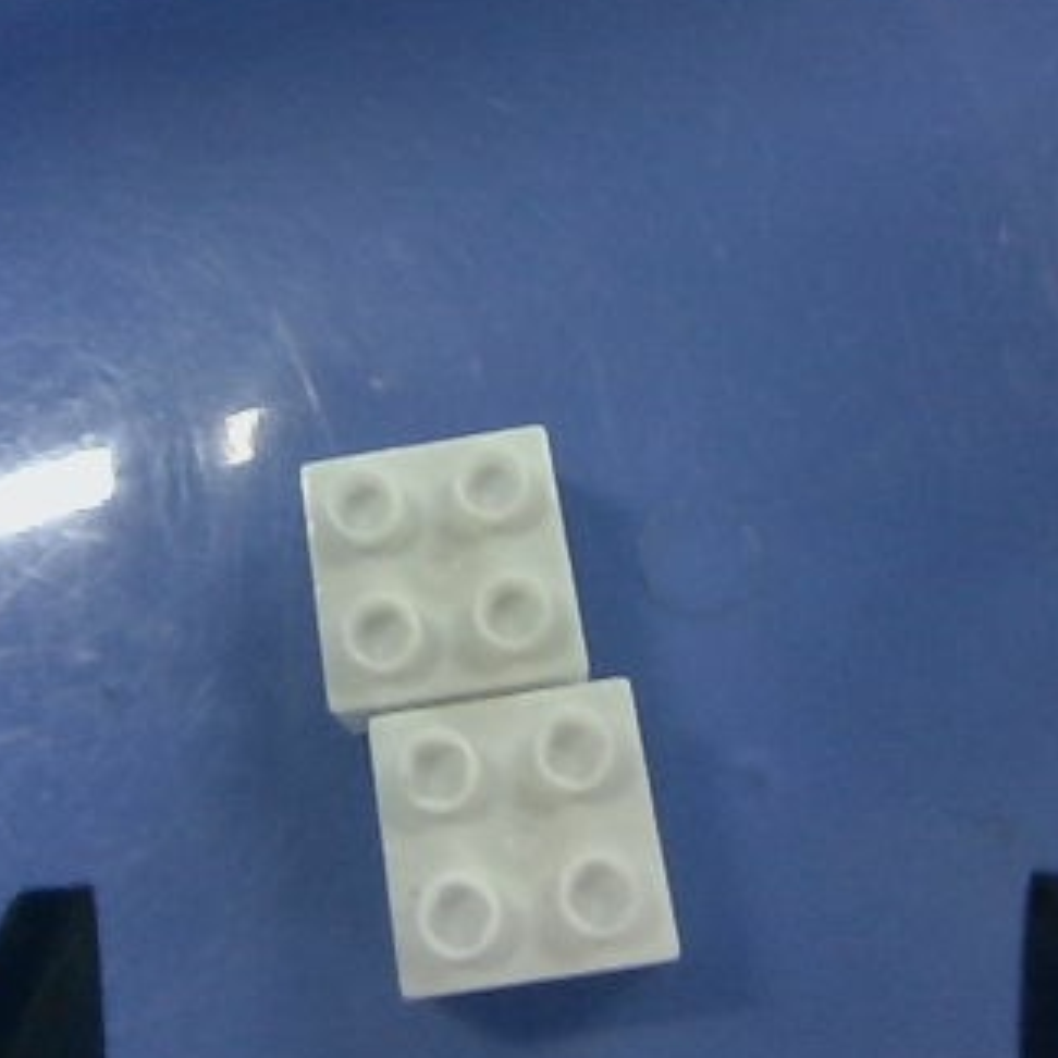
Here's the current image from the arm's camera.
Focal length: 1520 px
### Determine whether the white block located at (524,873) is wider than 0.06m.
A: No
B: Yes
A

